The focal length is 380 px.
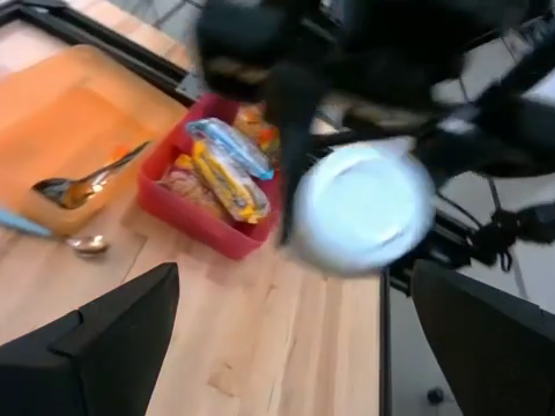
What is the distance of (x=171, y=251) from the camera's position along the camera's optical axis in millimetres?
482

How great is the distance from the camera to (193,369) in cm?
40.9

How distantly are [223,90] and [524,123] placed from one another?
0.483ft

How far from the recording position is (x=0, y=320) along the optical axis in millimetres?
351

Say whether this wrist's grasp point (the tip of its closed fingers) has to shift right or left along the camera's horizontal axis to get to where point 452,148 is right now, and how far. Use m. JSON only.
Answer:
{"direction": "right", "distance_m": 0.073}

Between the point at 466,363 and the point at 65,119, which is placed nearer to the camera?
the point at 466,363

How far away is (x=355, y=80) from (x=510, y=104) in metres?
0.070

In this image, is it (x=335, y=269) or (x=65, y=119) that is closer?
(x=335, y=269)

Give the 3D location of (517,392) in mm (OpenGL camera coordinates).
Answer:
(44, -34, -70)

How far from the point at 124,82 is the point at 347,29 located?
0.540m

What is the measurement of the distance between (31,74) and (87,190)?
202mm

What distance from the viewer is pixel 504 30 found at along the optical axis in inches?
6.00

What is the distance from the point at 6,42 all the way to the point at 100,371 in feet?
2.261

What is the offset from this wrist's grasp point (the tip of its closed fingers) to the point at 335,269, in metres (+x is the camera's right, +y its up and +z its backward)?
(0.015, -0.003, -0.029)

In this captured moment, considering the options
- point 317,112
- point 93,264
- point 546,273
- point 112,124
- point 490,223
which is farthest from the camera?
point 546,273

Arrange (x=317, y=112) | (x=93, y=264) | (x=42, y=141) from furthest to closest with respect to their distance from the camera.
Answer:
1. (x=42, y=141)
2. (x=93, y=264)
3. (x=317, y=112)

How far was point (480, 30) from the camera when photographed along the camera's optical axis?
0.155m

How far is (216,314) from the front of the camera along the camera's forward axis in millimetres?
459

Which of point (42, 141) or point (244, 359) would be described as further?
point (42, 141)

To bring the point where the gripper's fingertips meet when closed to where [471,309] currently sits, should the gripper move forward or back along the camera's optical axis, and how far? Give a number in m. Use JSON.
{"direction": "back", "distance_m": 0.028}

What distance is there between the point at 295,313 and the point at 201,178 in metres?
0.224

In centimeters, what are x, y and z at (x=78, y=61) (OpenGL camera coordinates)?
(-31.6, 23.1, -57.8)

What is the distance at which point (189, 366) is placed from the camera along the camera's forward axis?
407mm

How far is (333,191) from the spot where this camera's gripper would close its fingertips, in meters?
0.039

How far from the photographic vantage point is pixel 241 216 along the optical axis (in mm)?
484

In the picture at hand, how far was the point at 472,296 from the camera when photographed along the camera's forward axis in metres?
0.082

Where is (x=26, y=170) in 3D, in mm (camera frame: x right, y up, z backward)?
(-315, 47, -453)
